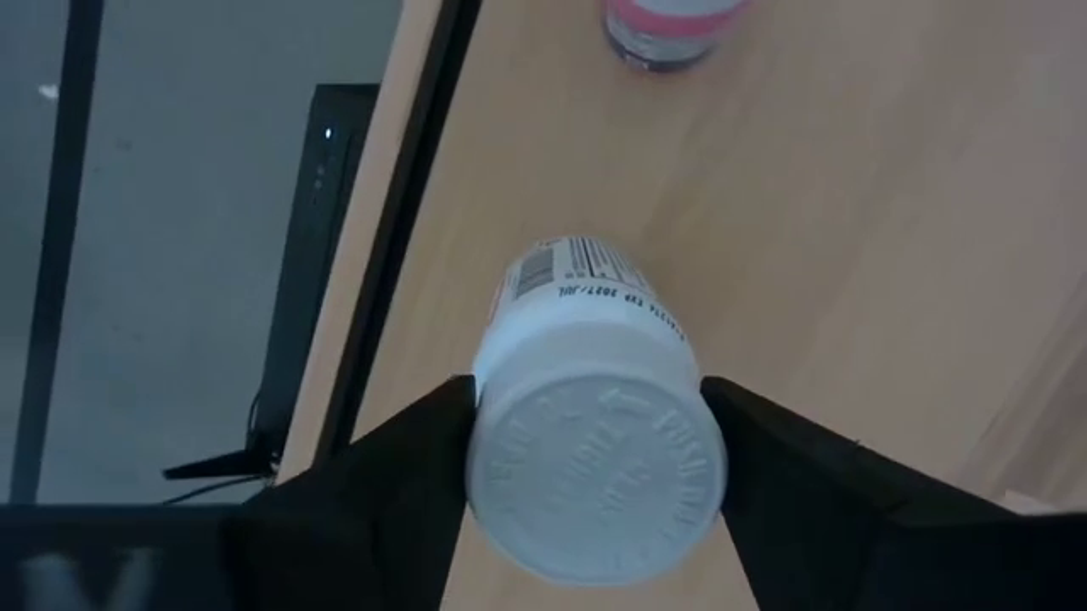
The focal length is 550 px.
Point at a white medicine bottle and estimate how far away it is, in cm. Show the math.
Location: (593, 459)
Edges: (476, 404), (715, 420)
Size in the image = √((715 − 476)² + (420 − 404)²) = 240 px
Real size ≈ 3.8 cm
Distance = focal length × real size / size in the image = 550 × 3.8 / 240 = 8.7 cm
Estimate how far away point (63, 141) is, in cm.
113.6
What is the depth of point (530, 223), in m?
0.177
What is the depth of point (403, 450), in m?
0.073
